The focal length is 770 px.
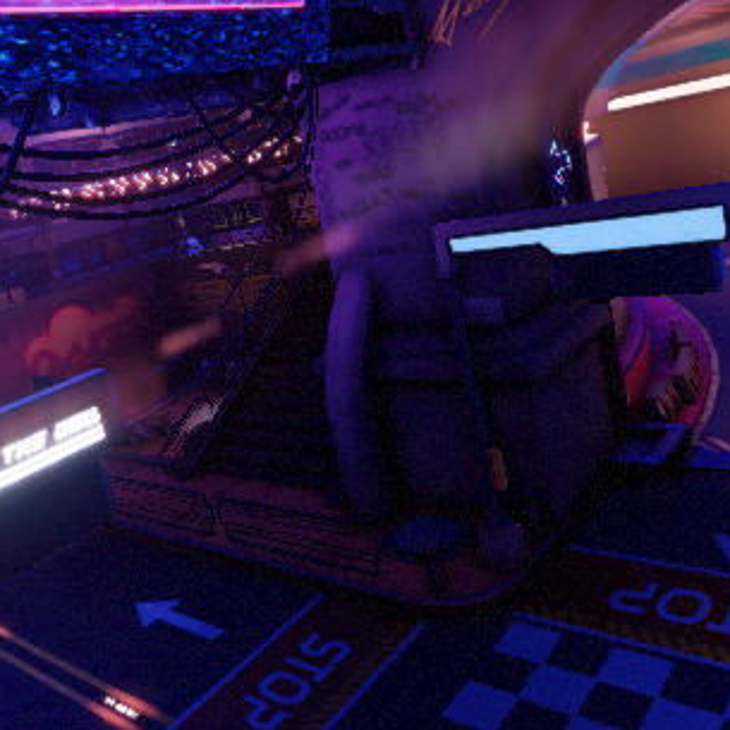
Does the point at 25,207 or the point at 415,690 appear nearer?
the point at 25,207

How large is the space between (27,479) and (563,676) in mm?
9923

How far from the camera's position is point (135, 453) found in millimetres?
27901

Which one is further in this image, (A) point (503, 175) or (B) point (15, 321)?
(B) point (15, 321)

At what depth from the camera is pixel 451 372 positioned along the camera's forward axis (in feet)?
59.3

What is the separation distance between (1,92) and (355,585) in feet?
41.2

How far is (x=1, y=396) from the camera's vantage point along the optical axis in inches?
1224

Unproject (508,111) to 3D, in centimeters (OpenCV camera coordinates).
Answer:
(298, -557, 1689)

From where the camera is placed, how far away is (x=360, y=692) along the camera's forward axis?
14280mm

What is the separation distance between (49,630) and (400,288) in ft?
38.4

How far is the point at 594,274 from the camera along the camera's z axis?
1395 centimetres

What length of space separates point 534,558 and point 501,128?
9.18 meters

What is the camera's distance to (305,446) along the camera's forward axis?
2377 cm

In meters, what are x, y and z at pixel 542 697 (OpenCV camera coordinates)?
(2.70, 5.31, 13.59)

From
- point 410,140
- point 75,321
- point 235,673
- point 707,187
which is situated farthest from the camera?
point 75,321

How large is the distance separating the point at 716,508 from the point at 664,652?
5121mm

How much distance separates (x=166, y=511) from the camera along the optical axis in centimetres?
2271

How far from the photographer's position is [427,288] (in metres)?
18.5

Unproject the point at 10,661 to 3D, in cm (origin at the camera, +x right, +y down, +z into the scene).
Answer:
(-804, 663, 1679)

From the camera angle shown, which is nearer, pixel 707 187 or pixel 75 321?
pixel 707 187

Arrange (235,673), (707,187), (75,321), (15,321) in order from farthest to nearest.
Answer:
(75,321), (15,321), (235,673), (707,187)

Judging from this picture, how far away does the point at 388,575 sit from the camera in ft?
57.1

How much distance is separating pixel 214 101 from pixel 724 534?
1358cm
